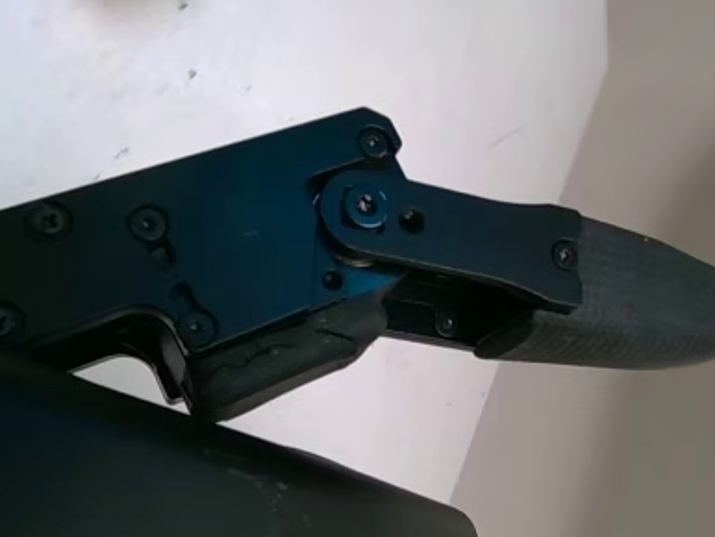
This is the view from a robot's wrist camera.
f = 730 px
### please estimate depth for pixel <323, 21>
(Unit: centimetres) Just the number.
38.8

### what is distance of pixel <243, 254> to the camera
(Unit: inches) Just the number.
3.4

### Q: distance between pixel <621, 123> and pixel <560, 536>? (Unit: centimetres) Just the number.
58.8

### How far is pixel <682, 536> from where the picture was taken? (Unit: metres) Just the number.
0.658

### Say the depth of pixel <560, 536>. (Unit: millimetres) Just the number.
694

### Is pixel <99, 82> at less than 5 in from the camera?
No.

